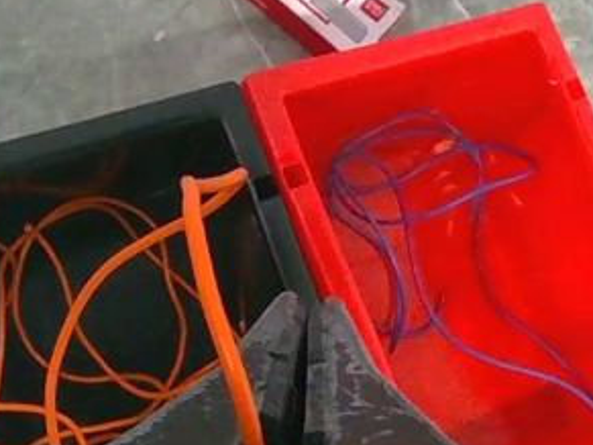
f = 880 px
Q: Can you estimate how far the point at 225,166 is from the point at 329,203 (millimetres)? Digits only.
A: 81
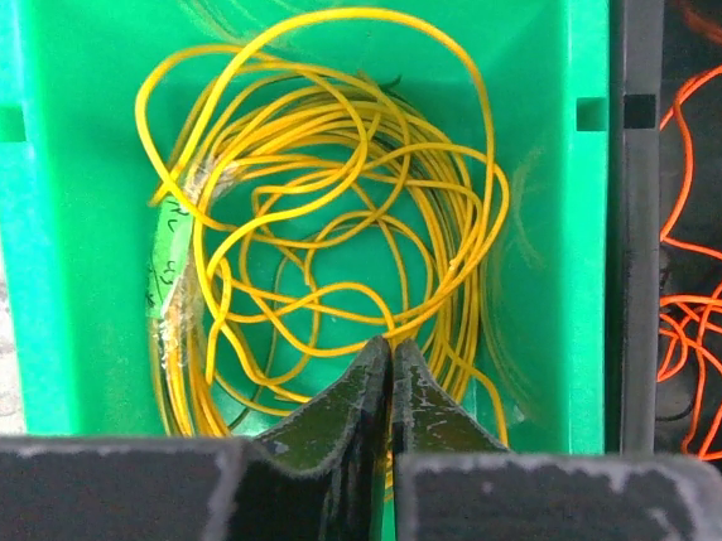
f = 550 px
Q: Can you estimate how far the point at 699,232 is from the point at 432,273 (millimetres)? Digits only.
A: 101
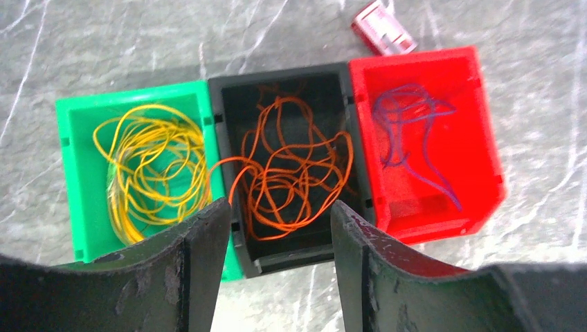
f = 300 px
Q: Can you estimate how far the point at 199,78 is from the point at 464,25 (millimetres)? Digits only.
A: 316
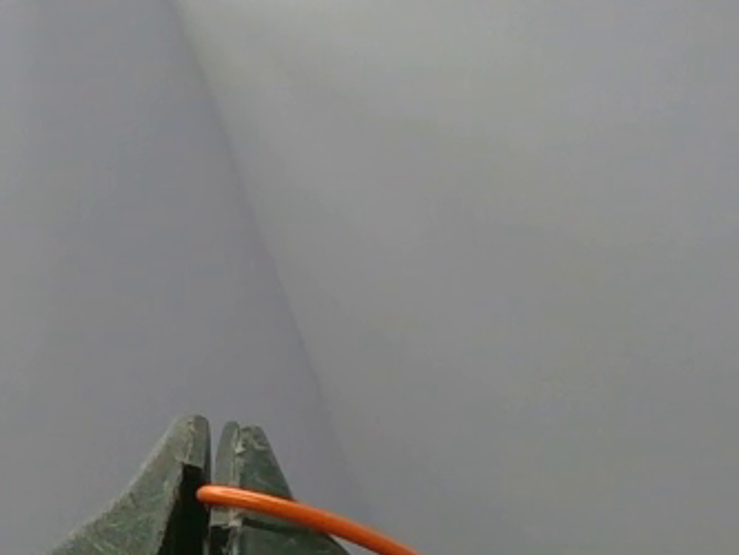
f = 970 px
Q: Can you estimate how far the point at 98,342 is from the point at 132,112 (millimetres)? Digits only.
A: 221
